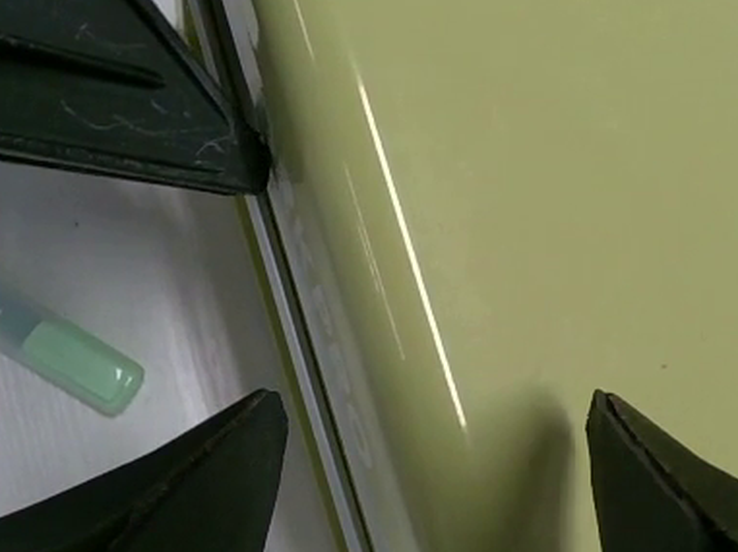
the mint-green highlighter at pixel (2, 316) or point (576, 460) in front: Point (576, 460).
